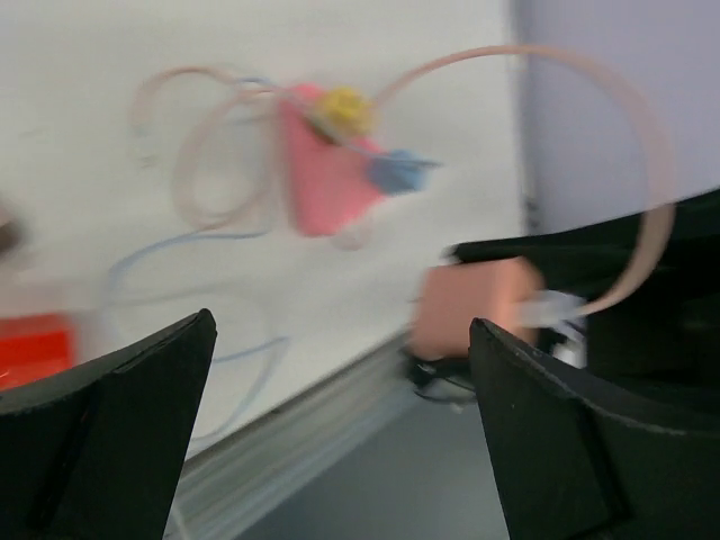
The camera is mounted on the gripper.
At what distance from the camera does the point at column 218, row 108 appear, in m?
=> about 0.370 m
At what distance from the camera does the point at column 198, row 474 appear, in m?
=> about 0.395 m
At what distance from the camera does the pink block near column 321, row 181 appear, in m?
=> about 0.395 m
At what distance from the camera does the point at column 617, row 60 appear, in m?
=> about 0.609 m
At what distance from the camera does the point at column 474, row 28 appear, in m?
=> about 0.584 m
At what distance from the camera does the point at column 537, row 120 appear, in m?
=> about 0.722 m
